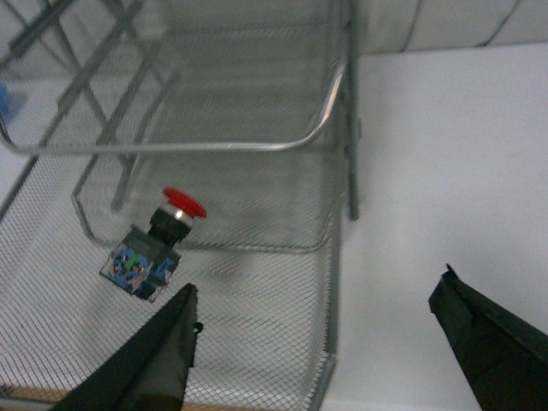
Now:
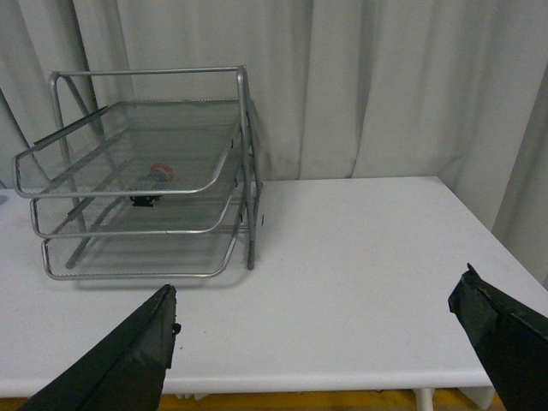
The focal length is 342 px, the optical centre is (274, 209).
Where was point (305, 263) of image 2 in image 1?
[432, 207]
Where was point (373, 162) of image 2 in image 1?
[539, 16]
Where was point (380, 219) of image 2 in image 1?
[545, 125]
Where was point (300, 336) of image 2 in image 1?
[438, 337]
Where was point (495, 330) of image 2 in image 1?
on the gripper
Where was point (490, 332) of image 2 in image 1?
on the gripper
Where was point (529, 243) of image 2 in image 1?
out of view
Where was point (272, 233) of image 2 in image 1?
[377, 152]
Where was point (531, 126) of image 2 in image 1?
out of view
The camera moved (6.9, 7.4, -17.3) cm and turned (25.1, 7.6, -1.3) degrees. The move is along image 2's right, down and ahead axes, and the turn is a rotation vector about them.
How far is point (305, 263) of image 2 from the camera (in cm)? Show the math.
Same point in image 1: (432, 207)
Lens distortion: small
Corrected for the turn = (432, 207) rotated by (-25.1, -7.6, 1.3) degrees = (390, 366)
Disparity in y = 366 - 263 = 103 px
Pixels from centre = 366 - 209 = 157 px
Depth = (focal length × move down - pixels from centre × move ahead) / disparity = (342 × 7.4 - 157 × (-17.3)) / 103 = (2530.8 - (-2716.1)) / 103 = 5246.9 / 103 = 50.9 cm
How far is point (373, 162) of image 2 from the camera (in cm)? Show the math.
Same point in image 1: (539, 16)
Lens distortion: small
Corrected for the turn = (539, 16) rotated by (-25.1, -7.6, 1.3) degrees = (449, 195)
Disparity in x = 449 - 373 = 76 px
Pixels from centre = 449 - 274 = 175 px
Depth = (focal length × move right - pixels from centre × move ahead) / disparity = (342 × 6.9 - 175 × (-17.3)) / 76 = (2359.8 - (-3027.5)) / 76 = 5387.3 / 76 = 70.9 cm
